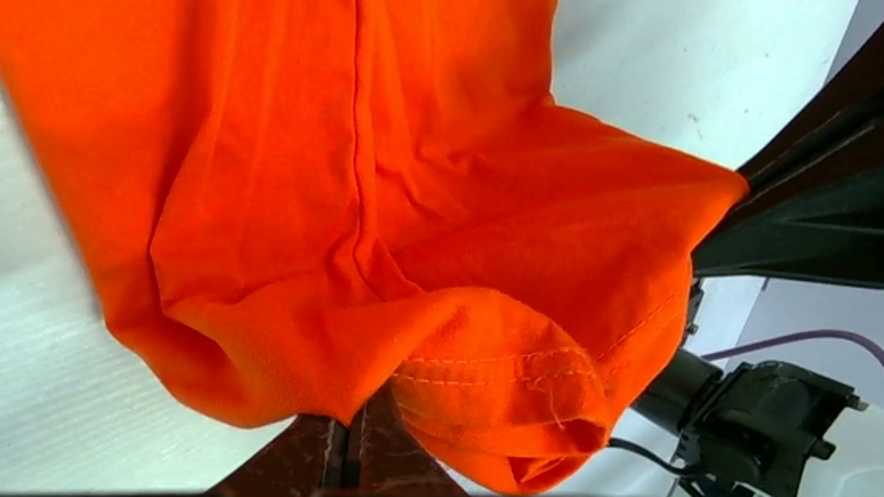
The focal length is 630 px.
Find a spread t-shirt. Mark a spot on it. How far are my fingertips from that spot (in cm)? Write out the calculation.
Where the fingertips would meet: pixel (358, 390), depth ≈ 14.9 cm
Spread t-shirt: pixel (362, 170), depth ≈ 21.3 cm
Ahead = object depth - fingertip depth = 21.3 - 14.9 = 6.4 cm
Right of the fingertips ≈ -0.1 cm
Down from the fingertips ≈ -6.7 cm
Distance = √(ahead² + right² + down²) = √(6.4² + (-0.1)² + (-6.7)²) = 9.3 cm
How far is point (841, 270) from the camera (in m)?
0.21
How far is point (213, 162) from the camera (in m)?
0.18
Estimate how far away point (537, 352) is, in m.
0.15
